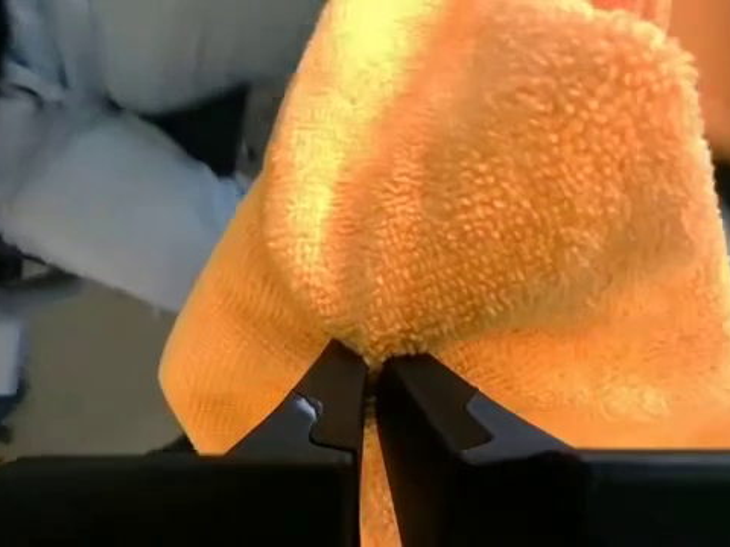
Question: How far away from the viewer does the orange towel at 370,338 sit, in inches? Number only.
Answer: 4

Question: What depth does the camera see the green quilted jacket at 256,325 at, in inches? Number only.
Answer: not in frame

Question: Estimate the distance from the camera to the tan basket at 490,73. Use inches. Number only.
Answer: no tan basket in view

